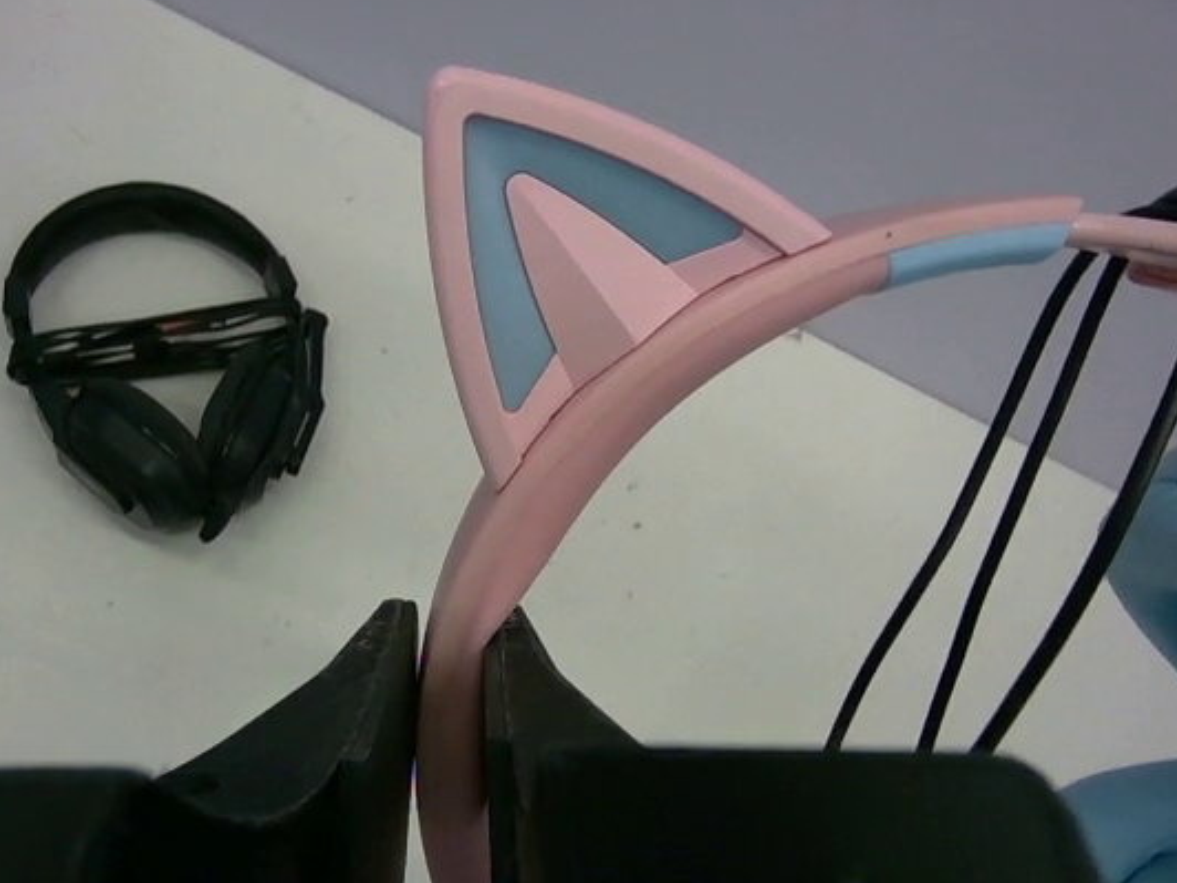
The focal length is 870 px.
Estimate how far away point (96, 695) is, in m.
0.449
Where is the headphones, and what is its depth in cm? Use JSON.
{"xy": [171, 479], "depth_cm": 42.6}
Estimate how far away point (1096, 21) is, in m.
0.408
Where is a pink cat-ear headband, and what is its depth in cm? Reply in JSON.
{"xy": [613, 264], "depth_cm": 10.9}
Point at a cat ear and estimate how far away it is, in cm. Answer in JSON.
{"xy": [582, 224], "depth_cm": 11.0}
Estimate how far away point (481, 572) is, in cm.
12.0
